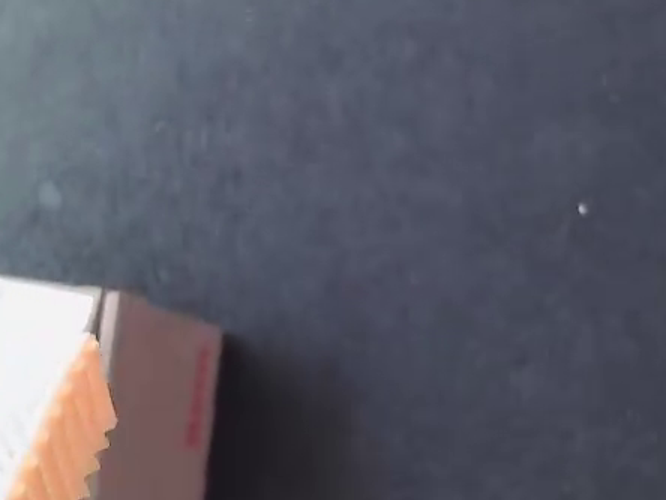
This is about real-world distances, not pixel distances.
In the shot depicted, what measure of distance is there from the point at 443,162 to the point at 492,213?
0.032 m

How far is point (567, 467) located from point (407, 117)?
16.7 centimetres

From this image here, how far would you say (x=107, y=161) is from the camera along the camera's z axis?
1.362ft

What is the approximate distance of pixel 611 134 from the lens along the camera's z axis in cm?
33.2

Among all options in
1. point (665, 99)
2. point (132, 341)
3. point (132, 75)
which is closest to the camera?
point (132, 341)

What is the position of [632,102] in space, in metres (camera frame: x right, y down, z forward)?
(0.127, -0.063, 0.332)

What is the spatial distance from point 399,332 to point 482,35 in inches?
5.51

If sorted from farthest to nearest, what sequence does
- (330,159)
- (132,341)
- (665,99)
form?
(330,159) → (665,99) → (132,341)

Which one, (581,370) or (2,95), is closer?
(581,370)

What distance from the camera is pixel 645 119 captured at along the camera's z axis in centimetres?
32.8

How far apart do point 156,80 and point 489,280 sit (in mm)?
205

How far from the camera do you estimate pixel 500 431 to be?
12.45 inches

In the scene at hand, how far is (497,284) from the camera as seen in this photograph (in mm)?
332

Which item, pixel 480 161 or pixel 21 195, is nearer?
pixel 480 161

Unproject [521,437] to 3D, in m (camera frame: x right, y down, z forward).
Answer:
(0.073, 0.075, 0.313)

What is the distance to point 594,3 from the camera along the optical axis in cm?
35.0

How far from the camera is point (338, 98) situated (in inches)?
14.93

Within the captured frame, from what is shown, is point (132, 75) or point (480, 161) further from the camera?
point (132, 75)

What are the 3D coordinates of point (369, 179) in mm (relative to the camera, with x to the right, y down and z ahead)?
(16, -31, 363)

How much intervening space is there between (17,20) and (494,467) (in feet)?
1.282

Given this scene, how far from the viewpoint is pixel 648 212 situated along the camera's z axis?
0.318 meters

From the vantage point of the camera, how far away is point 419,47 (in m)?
0.373

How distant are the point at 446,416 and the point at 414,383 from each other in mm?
19
